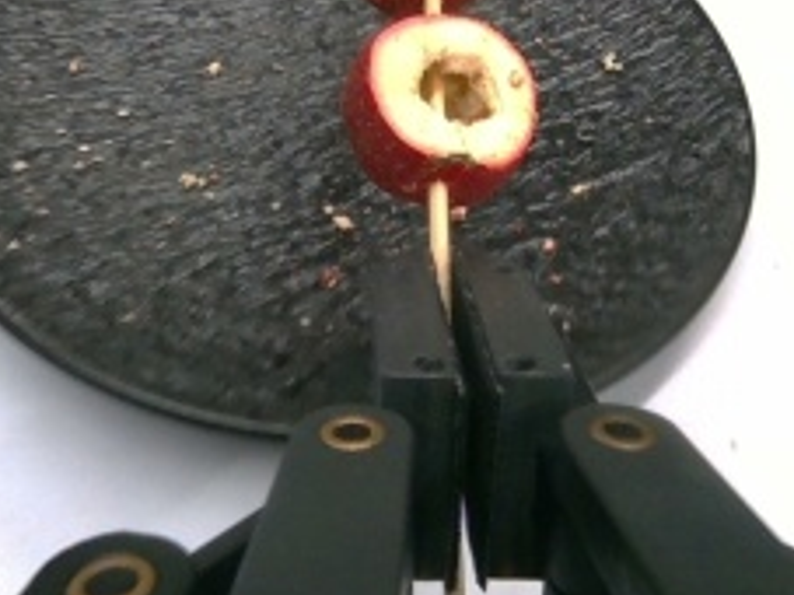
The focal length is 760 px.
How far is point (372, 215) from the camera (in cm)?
17.9
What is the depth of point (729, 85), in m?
0.197
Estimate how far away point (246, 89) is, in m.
0.197
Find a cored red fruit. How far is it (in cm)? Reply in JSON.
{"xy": [452, 141], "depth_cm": 9.4}
